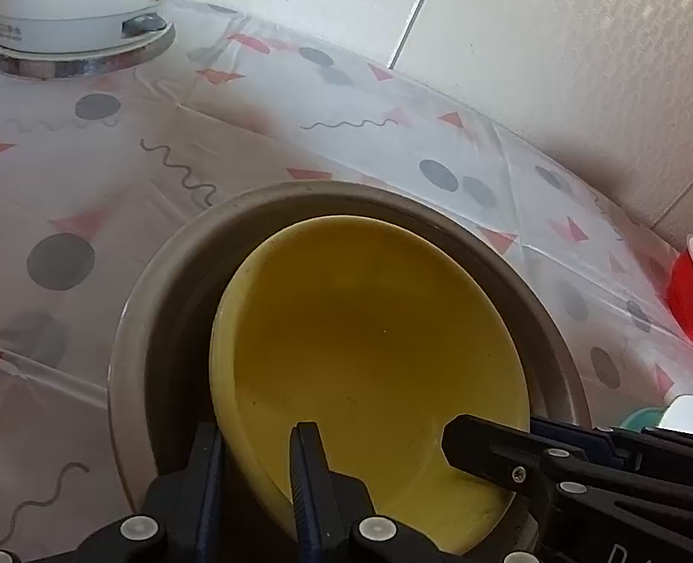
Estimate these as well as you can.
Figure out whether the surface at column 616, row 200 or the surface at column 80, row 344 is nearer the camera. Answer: surface at column 80, row 344
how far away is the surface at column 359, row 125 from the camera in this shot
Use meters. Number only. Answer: 0.324
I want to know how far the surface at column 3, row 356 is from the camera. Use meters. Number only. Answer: 0.143
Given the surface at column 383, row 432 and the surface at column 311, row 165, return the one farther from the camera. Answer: surface at column 311, row 165
